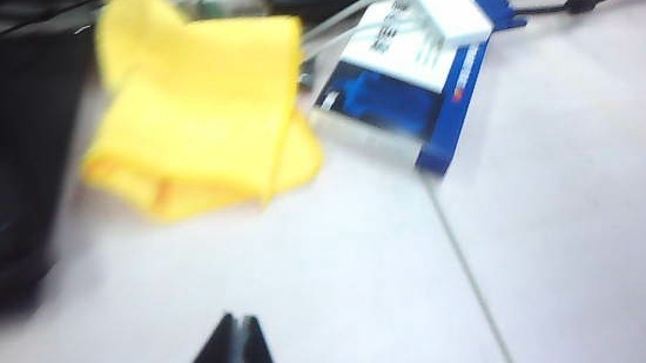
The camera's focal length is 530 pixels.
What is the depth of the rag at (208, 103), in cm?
32.4
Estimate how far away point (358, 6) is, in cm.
42.2
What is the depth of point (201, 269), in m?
0.299
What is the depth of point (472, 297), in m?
0.295
